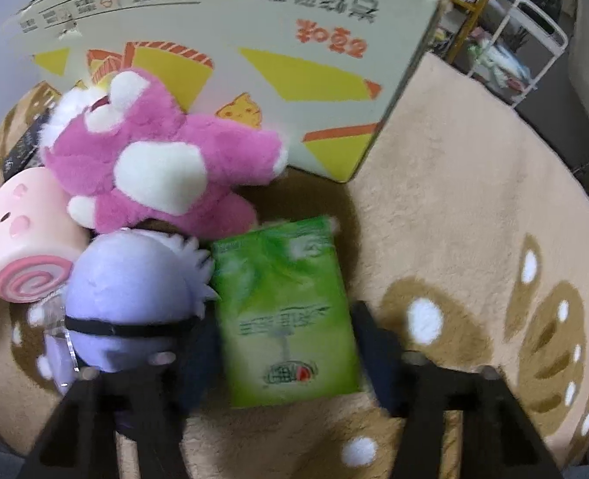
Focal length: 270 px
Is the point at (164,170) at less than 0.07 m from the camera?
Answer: no
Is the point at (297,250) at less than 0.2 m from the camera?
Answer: yes
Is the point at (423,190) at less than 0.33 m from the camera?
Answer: yes
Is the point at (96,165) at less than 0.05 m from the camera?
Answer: no
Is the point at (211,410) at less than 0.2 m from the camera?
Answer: yes
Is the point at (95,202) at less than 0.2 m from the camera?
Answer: yes
